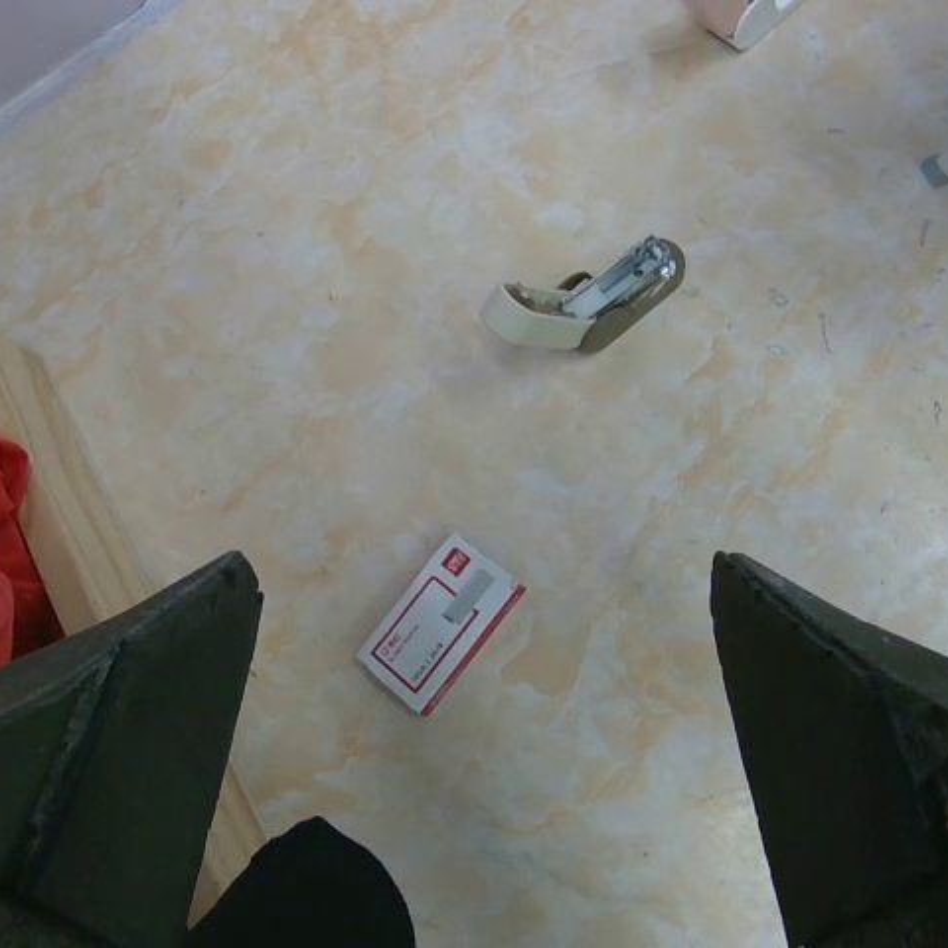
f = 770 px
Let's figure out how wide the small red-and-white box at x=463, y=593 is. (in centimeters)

Probably around 3.9 cm.

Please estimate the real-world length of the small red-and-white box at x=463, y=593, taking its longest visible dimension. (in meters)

My estimate is 0.067 m.

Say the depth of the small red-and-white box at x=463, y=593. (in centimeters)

Looks like 32.4 cm.

